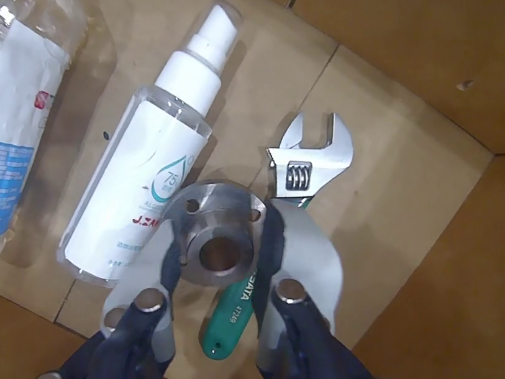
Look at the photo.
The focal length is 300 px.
Hey, how wide's the white spray bottle (centimetres)?
3.6
Can you estimate how long the white spray bottle is (centimetres)?
14.3
Give me the depth of the white spray bottle. Report lengths in centimetres.
12.6
